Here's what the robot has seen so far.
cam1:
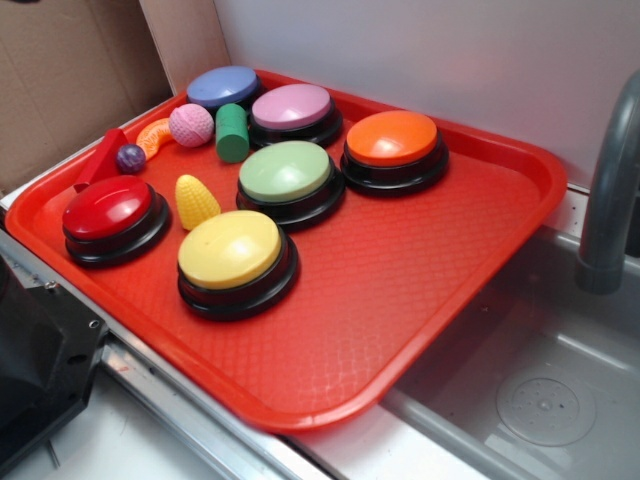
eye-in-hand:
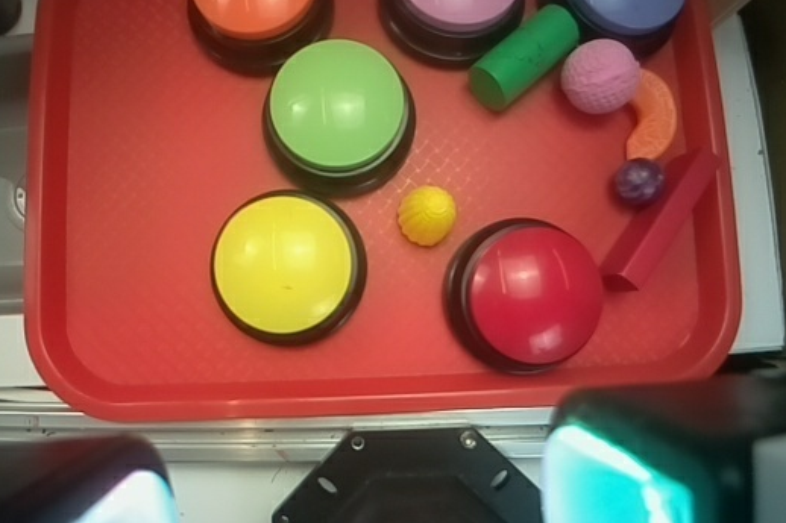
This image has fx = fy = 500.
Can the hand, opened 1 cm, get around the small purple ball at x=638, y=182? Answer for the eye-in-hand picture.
No
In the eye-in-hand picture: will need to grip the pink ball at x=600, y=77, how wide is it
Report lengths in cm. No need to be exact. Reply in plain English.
The real width of the pink ball at x=600, y=77 is roughly 4 cm.
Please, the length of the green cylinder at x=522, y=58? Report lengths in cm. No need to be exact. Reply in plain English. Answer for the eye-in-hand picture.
Tip to tip, the green cylinder at x=522, y=58 measures about 7 cm.
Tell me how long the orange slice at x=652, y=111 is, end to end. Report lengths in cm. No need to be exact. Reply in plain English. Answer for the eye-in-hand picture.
The estimated length of the orange slice at x=652, y=111 is 5 cm.
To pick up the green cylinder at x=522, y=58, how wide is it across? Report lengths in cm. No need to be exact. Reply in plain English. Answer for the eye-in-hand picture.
The estimated width of the green cylinder at x=522, y=58 is 3 cm.
